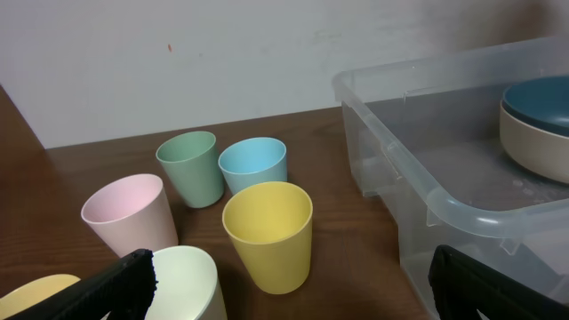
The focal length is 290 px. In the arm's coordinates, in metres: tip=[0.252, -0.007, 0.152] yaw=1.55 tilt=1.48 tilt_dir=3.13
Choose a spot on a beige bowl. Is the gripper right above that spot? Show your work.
Beige bowl: pixel (536, 147)
Spot straight below the gripper: below the image
Offset right in the image ≈ 0.261 m
Offset up in the image ≈ 0.209 m
Image right, in the arm's axes = (cos(yaw), sin(yaw)) = (cos(1.55), sin(1.55)) = (0.021, 1.000)
Image up, in the arm's axes = (-sin(yaw), cos(yaw)) = (-1.000, 0.021)
Move = offset right · image right + offset up · image up = 0.261 · (0.021, 1.000) + 0.209 · (-1.000, 0.021) = (-0.204, 0.265) m
New position = tip + move = (0.252, -0.007) + (-0.204, 0.265) = (0.048, 0.258) m
Length of the move = √((-0.204)² + 0.265²) = 0.334 m
Lined up (within 0.02 m)? 0.334 ≥ 0.02, so no
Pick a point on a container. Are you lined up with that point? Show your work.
Container: pixel (439, 147)
Spot straight below the gripper: below the image
Offset right in the image ≈ 0.206 m
Offset up in the image ≈ 0.303 m
Image right, in the arm's axes = (cos(yaw), sin(yaw)) = (cos(1.55), sin(1.55)) = (0.021, 1.000)
Image up, in the arm's axes = (-sin(yaw), cos(yaw)) = (-1.000, 0.021)
Move = offset right · image right + offset up · image up = 0.206 · (0.021, 1.000) + 0.303 · (-1.000, 0.021) = (-0.299, 0.212) m
New position = tip + move = (0.252, -0.007) + (-0.299, 0.212) = (-0.047, 0.205) m
Length of the move = √((-0.299)² + 0.212²) = 0.367 m
Lined up (within 0.02 m)? 0.367 ≥ 0.02, so no
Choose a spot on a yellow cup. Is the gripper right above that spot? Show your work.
Yellow cup: pixel (268, 212)
Spot straight below the gripper: below the image
Offset right in the image ≈ -0.031 m
Offset up in the image ≈ 0.152 m
Image right, in the arm's axes = (cos(yaw), sin(yaw)) = (cos(1.55), sin(1.55)) = (0.021, 1.000)
Image up, in the arm's axes = (-sin(yaw), cos(yaw)) = (-1.000, 0.021)
Move = offset right · image right + offset up · image up = -0.031 · (0.021, 1.000) + 0.152 · (-1.000, 0.021) = (-0.153, -0.028) m
New position = tip + move = (0.252, -0.007) + (-0.153, -0.028) = (0.099, -0.035) m
Length of the move = √((-0.153)² + (-0.028)²) = 0.156 m
Lined up (within 0.02 m)? 0.156 ≥ 0.02, so no
